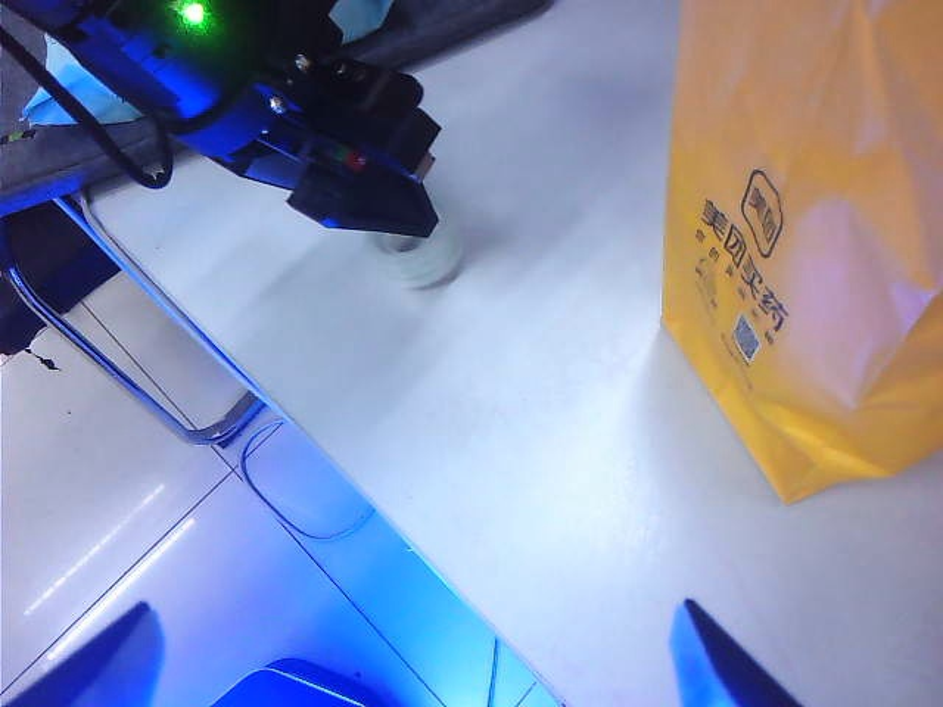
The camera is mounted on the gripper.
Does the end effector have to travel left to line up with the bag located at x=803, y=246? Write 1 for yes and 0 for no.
0
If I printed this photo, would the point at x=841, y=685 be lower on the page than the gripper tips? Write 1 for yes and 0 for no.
1
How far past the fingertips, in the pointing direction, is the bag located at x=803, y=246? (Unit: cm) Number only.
9.3
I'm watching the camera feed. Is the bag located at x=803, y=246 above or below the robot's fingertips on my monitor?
above
